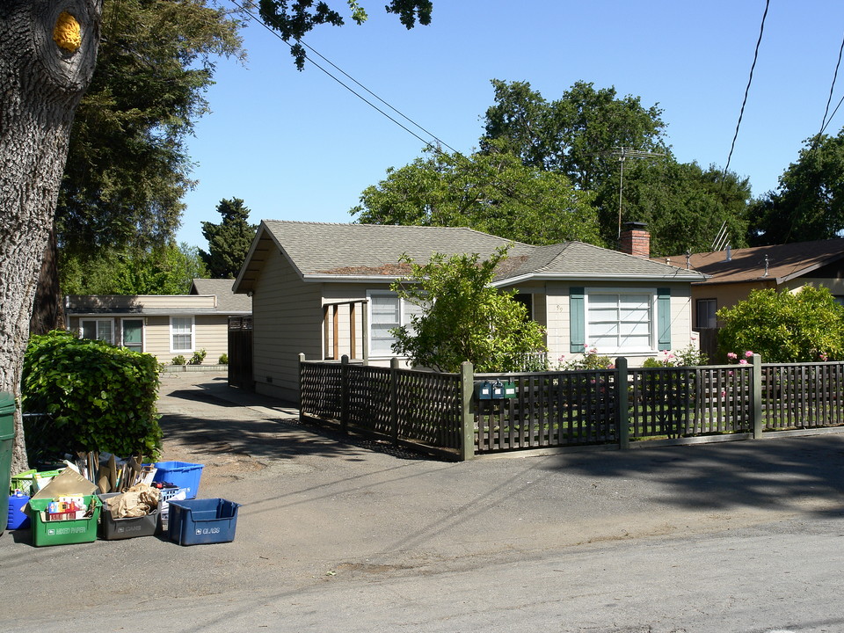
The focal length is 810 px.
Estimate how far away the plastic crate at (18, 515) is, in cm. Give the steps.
Endpoints: (17, 494), (17, 529)
Actual span ≈ 33.0 cm
Apparent span = 529 − 494 = 35 px
Distance from the camera = focal length × actual span ÷ apparent span = 810 × 33.0 ÷ 35 = 763.7 cm
